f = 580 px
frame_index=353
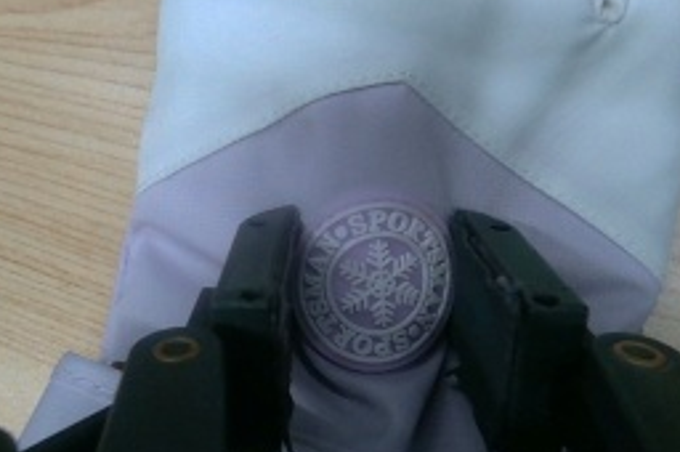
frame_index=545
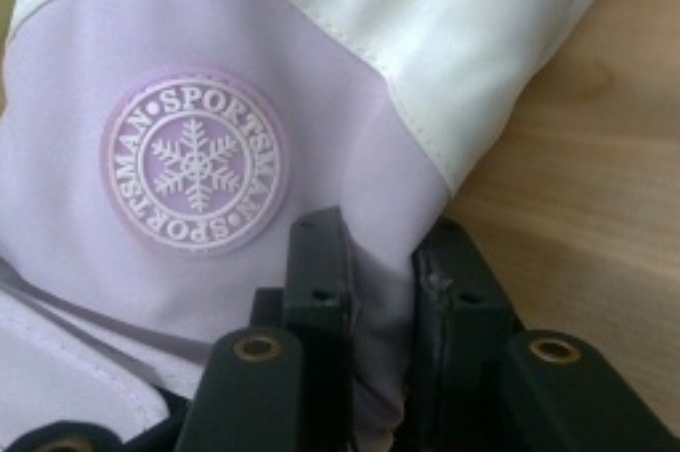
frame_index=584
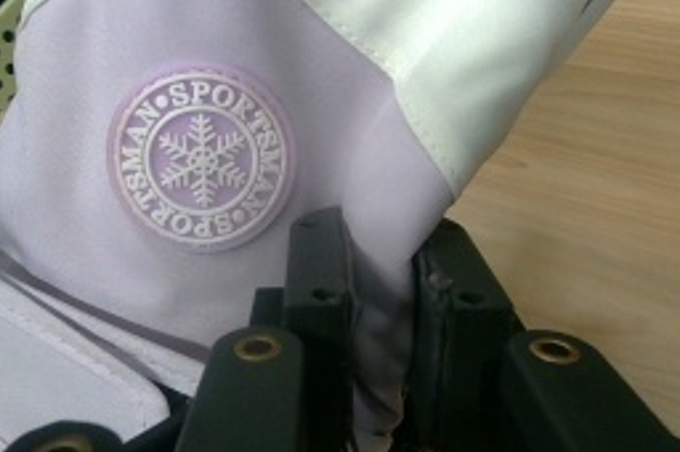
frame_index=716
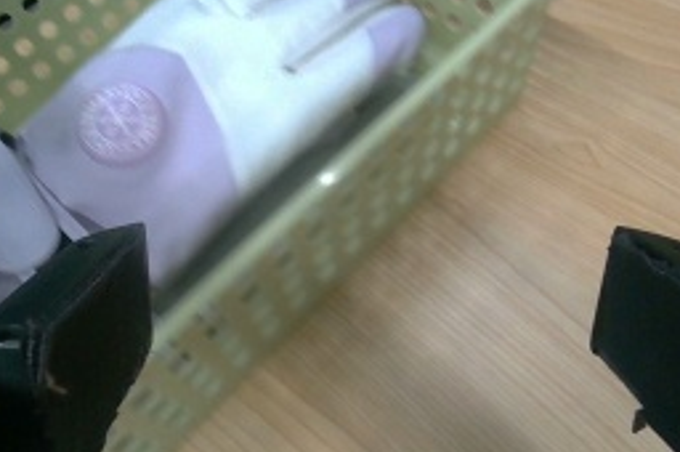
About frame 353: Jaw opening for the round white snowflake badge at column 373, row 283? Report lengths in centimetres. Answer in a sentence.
A gripper closing on the round white snowflake badge at column 373, row 283 needs an opening of about 2 centimeters.

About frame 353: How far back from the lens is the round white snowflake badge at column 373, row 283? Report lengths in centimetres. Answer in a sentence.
The depth of the round white snowflake badge at column 373, row 283 is 9 centimeters.

